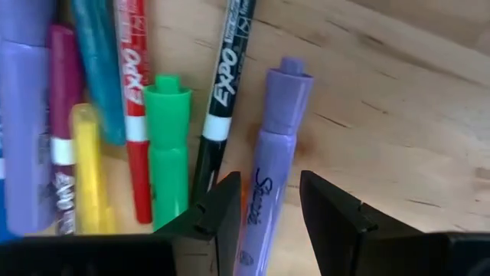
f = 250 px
### After the wrist spins the camera 180 degrees about its viewing axis, where does the green marker near <169, 146> appear, left or right?
right

### If the purple marker near <267, 169> drifted to the right in the image, would it gain clearance from the green marker near <169, 146>?
yes

